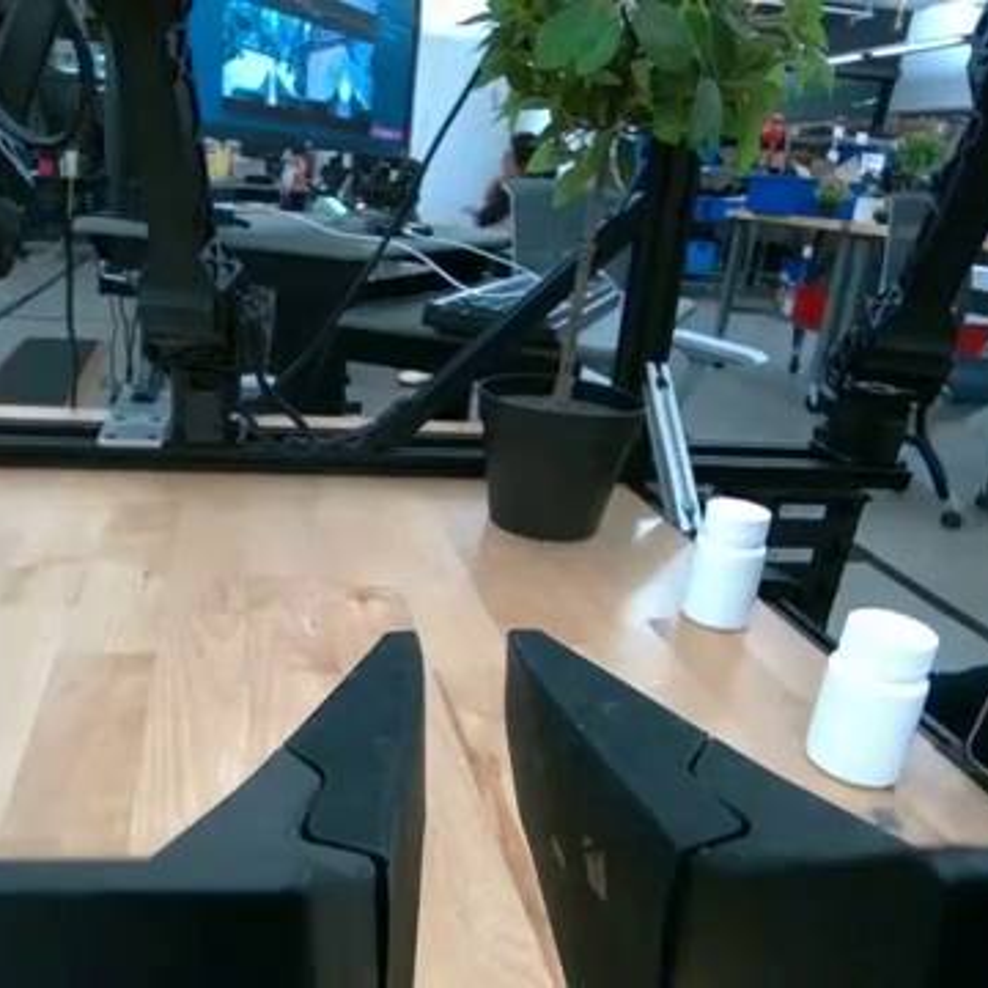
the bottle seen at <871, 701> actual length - 78 millimetres.
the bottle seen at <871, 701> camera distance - 383 millimetres.
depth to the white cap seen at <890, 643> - 377 millimetres.
